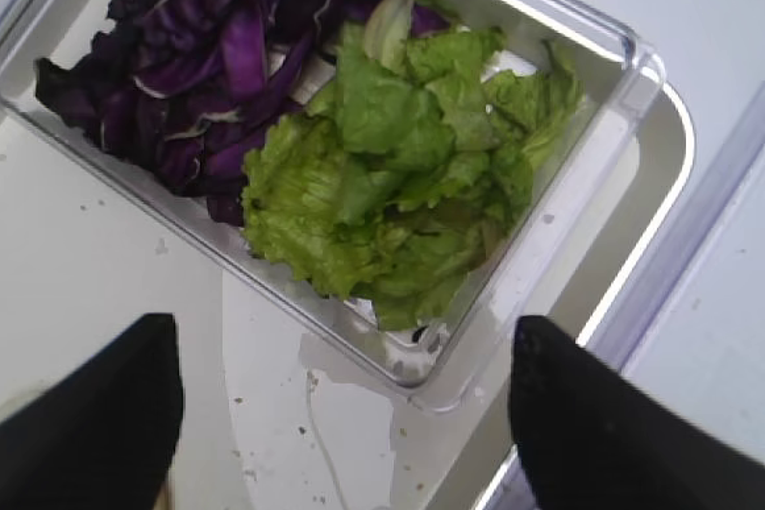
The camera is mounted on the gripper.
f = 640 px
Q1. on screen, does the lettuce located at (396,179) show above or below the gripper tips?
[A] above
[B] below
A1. A

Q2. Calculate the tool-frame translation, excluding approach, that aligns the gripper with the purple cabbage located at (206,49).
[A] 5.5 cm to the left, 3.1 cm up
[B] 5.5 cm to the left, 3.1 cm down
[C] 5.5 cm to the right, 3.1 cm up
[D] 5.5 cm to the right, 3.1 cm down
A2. A

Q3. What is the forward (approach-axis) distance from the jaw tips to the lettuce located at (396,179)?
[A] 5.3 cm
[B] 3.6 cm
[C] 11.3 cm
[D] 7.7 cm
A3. C

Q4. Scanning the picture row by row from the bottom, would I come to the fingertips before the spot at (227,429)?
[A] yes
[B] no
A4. B

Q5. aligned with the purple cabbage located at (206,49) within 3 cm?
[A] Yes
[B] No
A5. B

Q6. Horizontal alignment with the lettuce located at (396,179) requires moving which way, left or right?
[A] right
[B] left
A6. A

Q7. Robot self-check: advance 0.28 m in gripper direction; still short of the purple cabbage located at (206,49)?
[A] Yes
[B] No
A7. B

